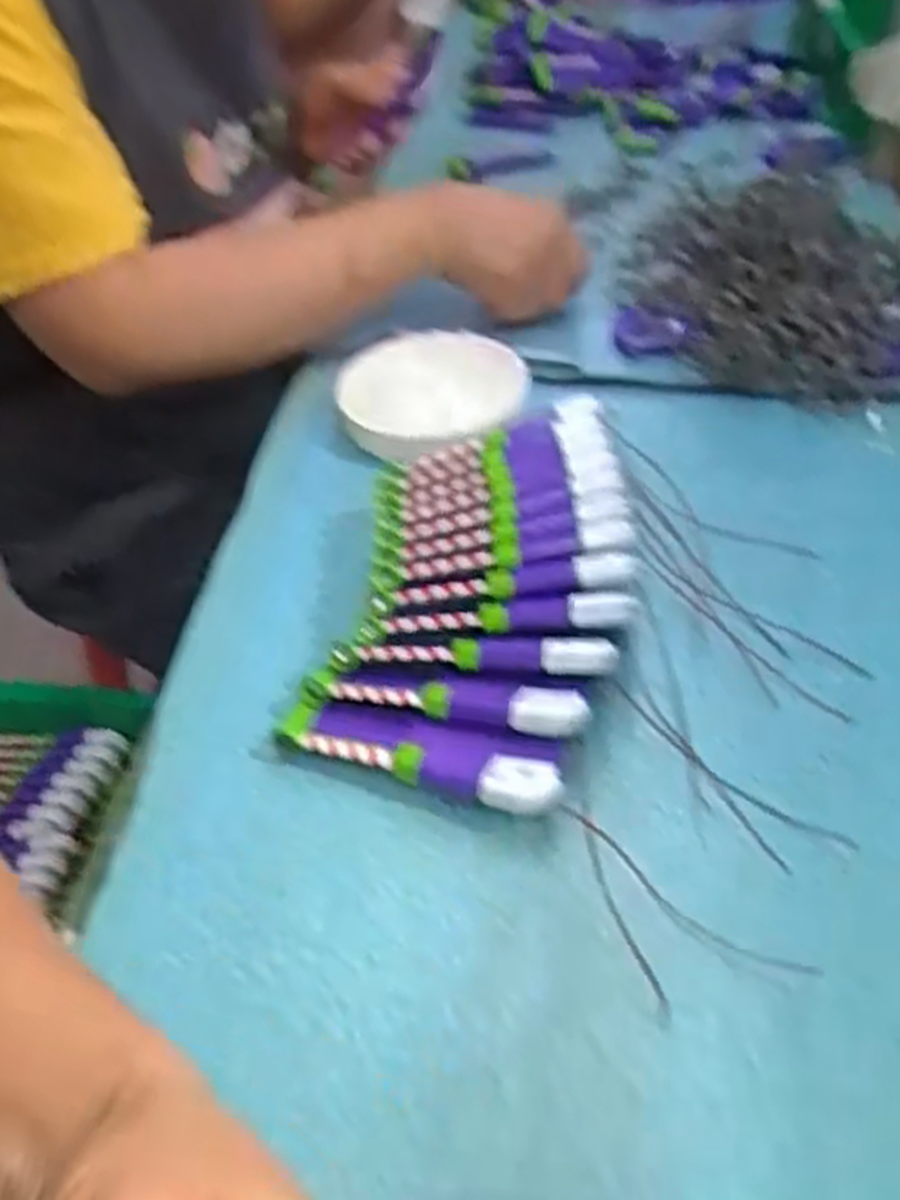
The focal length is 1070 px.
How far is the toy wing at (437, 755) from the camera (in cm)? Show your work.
Edge pixels: (283, 717), (564, 789)
Physical size: about 11.7 cm
Size in pixels = sqrt((564 - 283)^2 + (789 - 717)^2) = 290 px
Distance from the camera = focal length * physical size / size in pixels = 1070 * 11.7 / 290 = 43.2 cm
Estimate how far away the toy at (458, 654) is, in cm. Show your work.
Edge pixels: (334, 649), (619, 660)
Physical size: about 12.0 cm
Size in pixels = sqrt((619 - 334)^2 + (660 - 649)^2) = 285 px
Distance from the camera = focal length * physical size / size in pixels = 1070 * 12.0 / 285 = 45.1 cm
